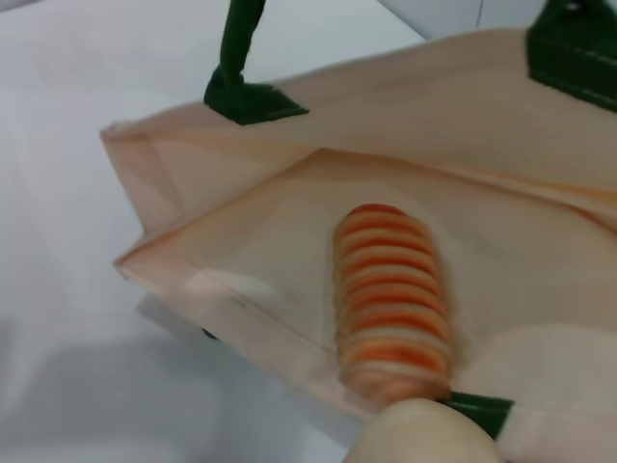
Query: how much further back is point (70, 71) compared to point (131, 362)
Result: Approximately 20.7 cm
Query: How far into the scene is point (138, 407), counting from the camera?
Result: Approximately 34.4 cm
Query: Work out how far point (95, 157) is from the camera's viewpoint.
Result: Approximately 48.9 cm
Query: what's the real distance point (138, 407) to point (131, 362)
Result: Approximately 3.1 cm
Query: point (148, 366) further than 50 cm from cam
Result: No
